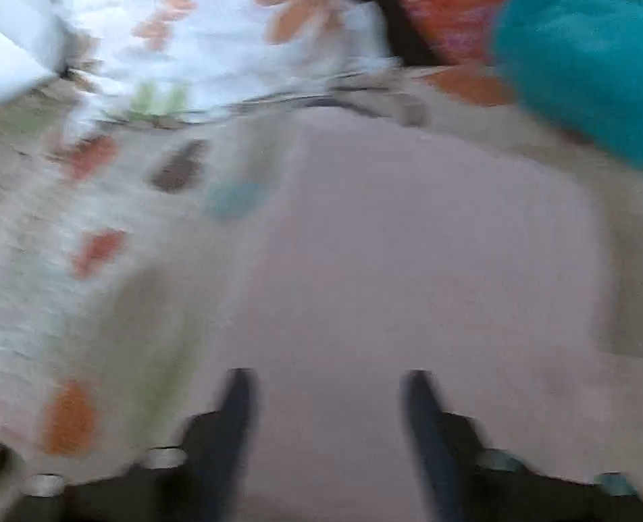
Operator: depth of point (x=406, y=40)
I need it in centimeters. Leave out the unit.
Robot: 44.8
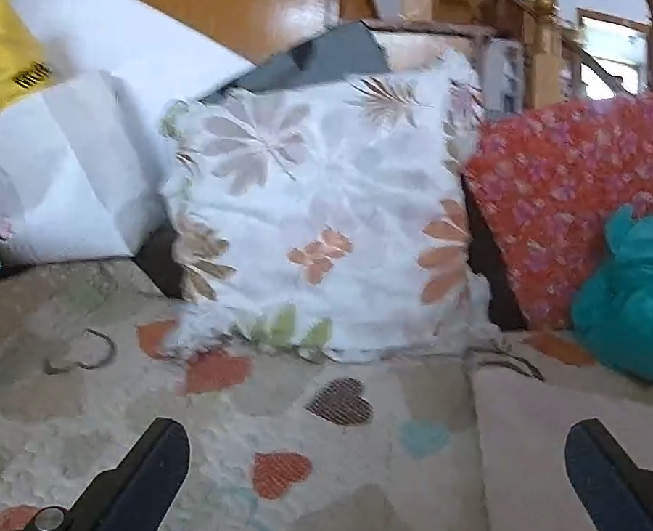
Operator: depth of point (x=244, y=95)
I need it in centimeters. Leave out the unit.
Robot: 65.0
